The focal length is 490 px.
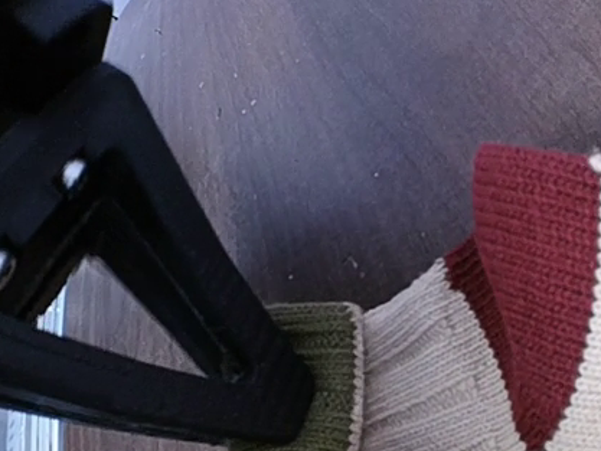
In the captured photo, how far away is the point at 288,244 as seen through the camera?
5.26 inches

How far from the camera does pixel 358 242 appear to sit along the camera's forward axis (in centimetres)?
11.4

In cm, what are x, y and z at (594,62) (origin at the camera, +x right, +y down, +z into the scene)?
(5.8, -3.2, 8.1)

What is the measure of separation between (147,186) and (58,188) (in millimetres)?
17

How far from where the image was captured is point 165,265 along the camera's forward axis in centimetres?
9.4

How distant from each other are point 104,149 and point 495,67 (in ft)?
0.272

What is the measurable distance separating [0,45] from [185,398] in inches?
2.62

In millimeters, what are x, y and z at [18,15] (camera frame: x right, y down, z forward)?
(-45, -35, 65)

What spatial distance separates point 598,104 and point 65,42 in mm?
96

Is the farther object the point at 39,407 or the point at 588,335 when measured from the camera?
the point at 39,407

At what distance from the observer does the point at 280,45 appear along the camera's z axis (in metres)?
0.172

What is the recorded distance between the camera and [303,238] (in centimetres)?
13.0

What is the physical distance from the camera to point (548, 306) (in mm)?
61

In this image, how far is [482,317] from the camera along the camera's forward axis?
0.078 metres

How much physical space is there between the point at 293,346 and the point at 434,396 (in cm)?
3.3

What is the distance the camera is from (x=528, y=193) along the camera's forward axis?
2.48 inches

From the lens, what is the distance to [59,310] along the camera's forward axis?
0.283 meters

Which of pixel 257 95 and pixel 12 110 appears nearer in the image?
pixel 12 110

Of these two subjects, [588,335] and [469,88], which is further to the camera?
[469,88]

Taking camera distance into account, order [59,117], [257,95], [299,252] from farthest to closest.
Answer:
[257,95]
[299,252]
[59,117]

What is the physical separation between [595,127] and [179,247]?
80 millimetres

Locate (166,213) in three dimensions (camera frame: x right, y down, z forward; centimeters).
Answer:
(-2.5, -0.2, 8.8)

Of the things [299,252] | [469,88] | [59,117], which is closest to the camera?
[59,117]
